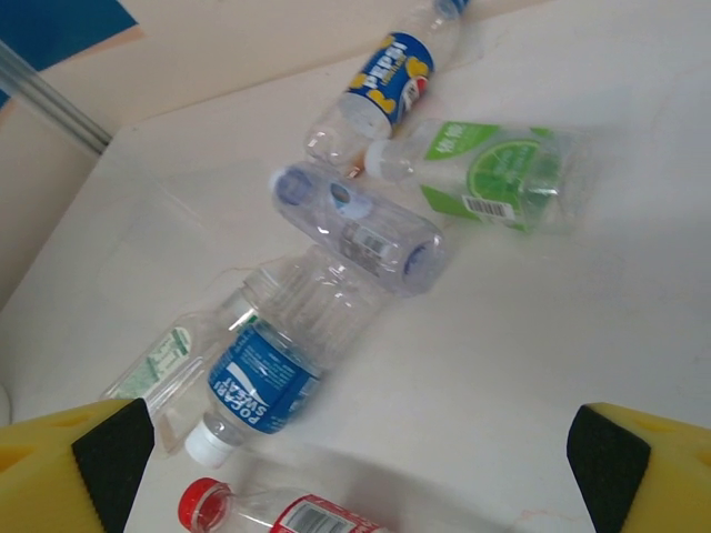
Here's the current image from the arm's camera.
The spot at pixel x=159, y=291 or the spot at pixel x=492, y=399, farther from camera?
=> Given the spot at pixel x=159, y=291 and the spot at pixel x=492, y=399, the farther one from the lens is the spot at pixel x=159, y=291.
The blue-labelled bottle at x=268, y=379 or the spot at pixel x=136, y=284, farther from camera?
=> Given the blue-labelled bottle at x=268, y=379 and the spot at pixel x=136, y=284, the farther one from the lens is the spot at pixel x=136, y=284.
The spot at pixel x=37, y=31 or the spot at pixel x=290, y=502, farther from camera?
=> Given the spot at pixel x=37, y=31 and the spot at pixel x=290, y=502, the farther one from the lens is the spot at pixel x=37, y=31.
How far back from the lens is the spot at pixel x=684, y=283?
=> From the viewpoint of this photo, the spot at pixel x=684, y=283 is 24.0 centimetres away.
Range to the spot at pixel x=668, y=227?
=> In this image, the depth of the spot at pixel x=668, y=227 is roughly 25.9 centimetres.
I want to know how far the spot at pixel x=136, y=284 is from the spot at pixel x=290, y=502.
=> From the spot at pixel x=136, y=284 to the spot at pixel x=290, y=502 it is 33.6 centimetres.
